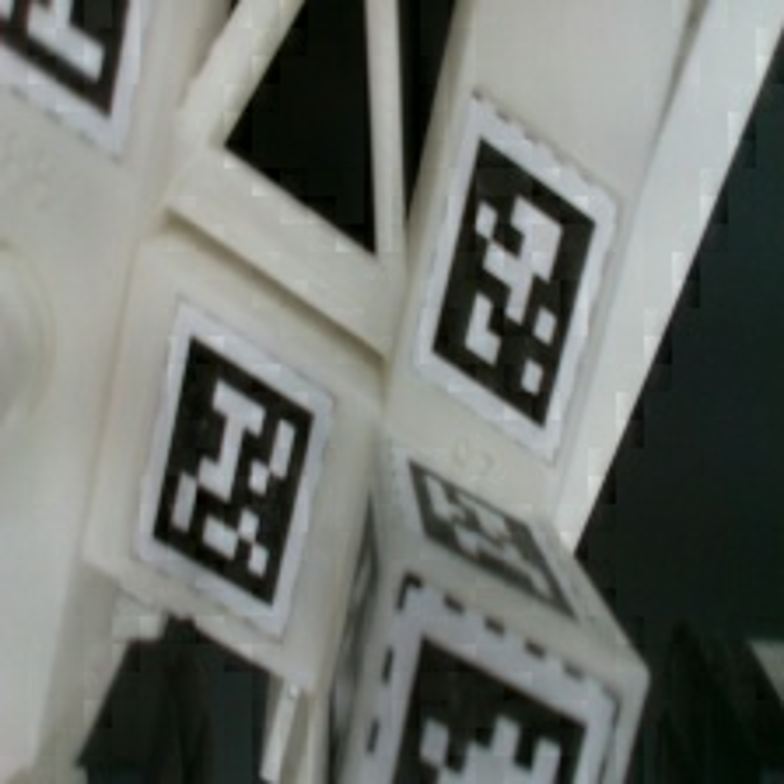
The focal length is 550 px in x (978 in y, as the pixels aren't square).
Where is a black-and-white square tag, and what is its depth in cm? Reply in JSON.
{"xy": [239, 435], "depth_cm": 8.8}
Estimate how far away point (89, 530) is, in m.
0.088
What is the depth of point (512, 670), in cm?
6.1
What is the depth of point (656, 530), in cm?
17.5
